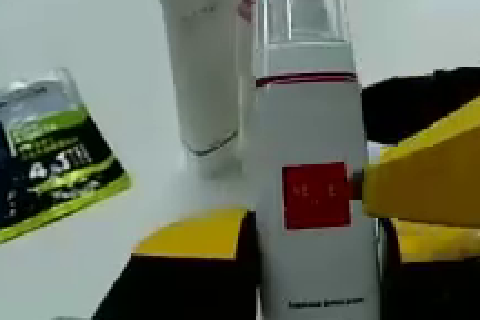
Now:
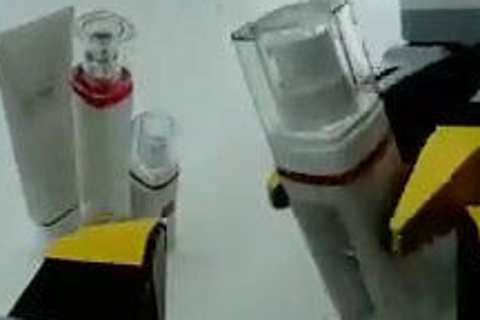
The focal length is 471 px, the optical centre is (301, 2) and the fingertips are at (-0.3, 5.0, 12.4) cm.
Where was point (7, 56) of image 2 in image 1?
out of view
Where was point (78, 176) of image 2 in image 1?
[239, 106]
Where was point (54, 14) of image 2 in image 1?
out of view
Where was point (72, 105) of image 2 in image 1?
[236, 29]
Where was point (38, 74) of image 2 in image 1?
out of view
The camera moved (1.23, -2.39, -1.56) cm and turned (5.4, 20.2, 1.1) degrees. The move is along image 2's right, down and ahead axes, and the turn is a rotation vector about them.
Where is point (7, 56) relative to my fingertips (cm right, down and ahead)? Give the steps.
Same point in image 1: out of view, so can't triangulate
Depth: about 21.5 cm
Right of the camera: about -15.7 cm
Down from the camera: about 2.9 cm
From the fingertips = (right, down, depth) - fingertips = (-15.7, 2.9, 21.5) - (-0.3, 5.0, 12.4) = (-15.4, -2.1, 9.1) cm
Between the fingers? no
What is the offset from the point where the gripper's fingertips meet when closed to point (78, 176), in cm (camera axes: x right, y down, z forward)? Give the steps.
Same point in image 1: (239, 106)
Lens distortion: too large to triangulate
Depth: about 31.3 cm
Right of the camera: about -17.0 cm
Down from the camera: about 13.3 cm
From the fingertips = (right, down, depth) - fingertips = (-17.0, 13.3, 31.3) - (-0.3, 5.0, 12.4) = (-16.7, 8.3, 18.9) cm
Between the fingers? no
